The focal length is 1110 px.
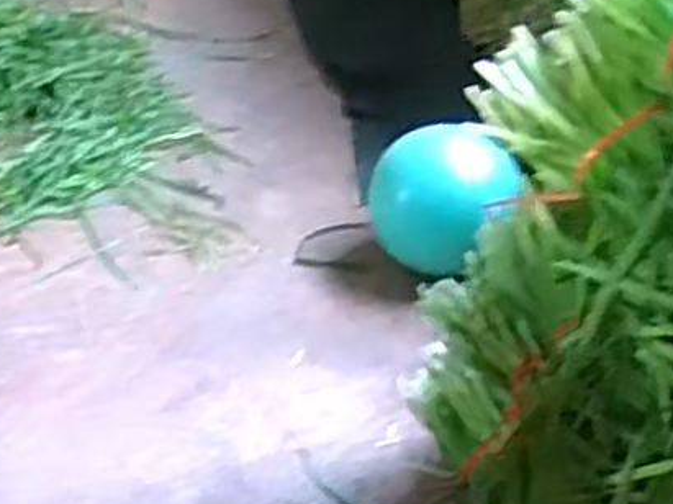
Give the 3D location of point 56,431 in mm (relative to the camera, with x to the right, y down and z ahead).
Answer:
(-340, 218, 1343)

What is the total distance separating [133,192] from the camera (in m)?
1.82

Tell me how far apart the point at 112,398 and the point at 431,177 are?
550mm

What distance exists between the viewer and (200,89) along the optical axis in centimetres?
212.5

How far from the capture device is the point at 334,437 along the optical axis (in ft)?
4.49

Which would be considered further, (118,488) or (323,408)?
(323,408)

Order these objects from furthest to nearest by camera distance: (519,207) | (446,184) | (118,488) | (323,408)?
(446,184), (323,408), (118,488), (519,207)

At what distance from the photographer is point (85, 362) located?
1.46m

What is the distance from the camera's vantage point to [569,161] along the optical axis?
865 mm

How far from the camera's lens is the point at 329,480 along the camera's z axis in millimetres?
1312

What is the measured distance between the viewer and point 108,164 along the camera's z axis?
1872 mm

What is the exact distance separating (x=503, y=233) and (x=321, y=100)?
1.29 meters

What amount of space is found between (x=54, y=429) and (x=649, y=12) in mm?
873

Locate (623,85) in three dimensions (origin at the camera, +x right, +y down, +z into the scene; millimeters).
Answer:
(218, -126, 850)

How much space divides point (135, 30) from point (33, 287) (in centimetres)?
90.8

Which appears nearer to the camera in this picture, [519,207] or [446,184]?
[519,207]

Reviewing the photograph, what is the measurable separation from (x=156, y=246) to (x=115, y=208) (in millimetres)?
126

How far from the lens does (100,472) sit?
129.6cm

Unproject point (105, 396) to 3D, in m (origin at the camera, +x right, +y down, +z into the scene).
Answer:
(-0.295, 0.185, 1.410)

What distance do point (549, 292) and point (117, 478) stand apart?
623 millimetres

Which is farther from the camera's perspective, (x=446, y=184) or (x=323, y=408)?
(x=446, y=184)

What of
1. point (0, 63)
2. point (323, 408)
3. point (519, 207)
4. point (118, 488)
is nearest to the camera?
point (519, 207)

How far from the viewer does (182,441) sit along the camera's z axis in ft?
4.46
